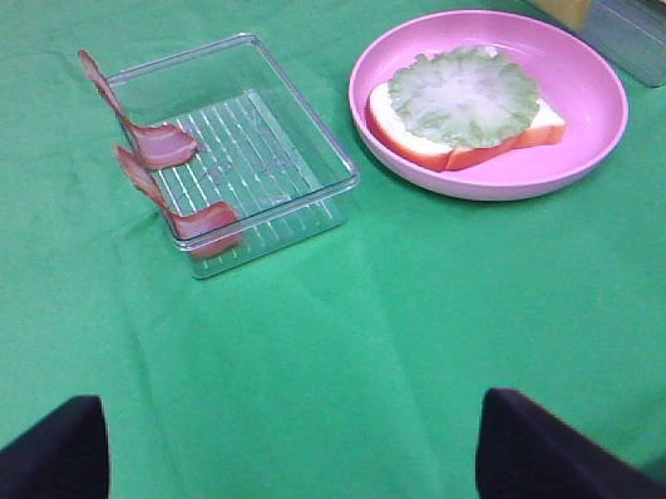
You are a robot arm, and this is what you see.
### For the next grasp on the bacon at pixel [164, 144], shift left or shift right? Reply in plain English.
Measured against the claw, the bacon at pixel [164, 144] lies left.

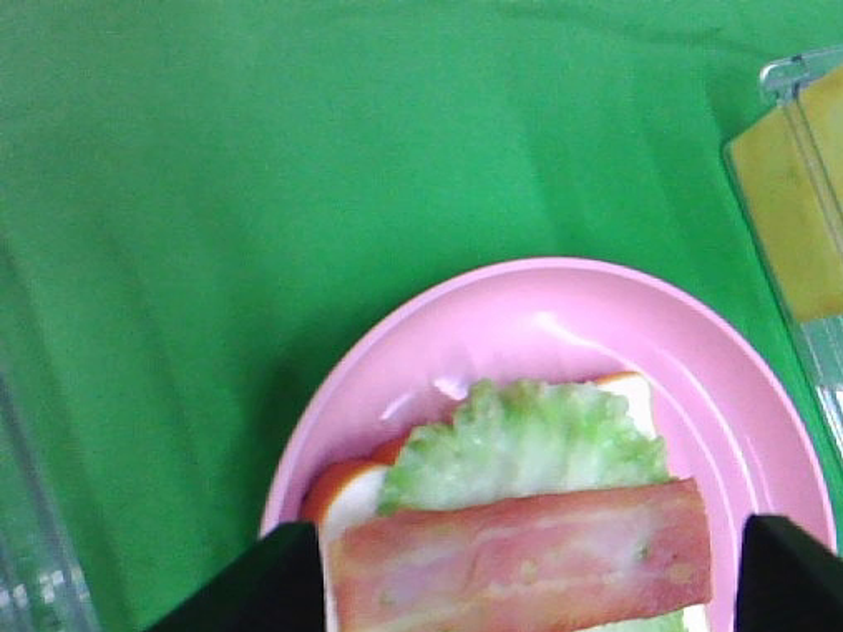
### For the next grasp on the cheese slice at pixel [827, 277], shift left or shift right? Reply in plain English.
Measured against the claw, the cheese slice at pixel [827, 277] lies right.

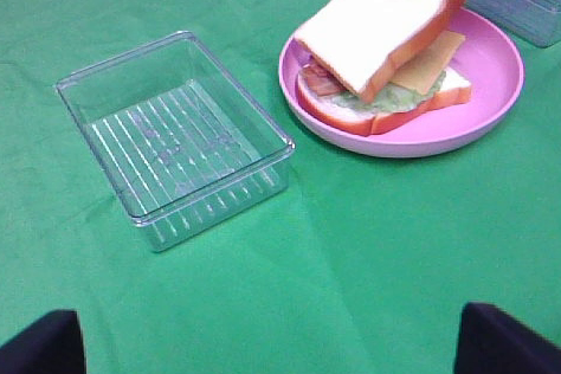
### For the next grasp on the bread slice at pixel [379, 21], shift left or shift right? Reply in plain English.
Measured against the claw, the bread slice at pixel [379, 21] lies right.

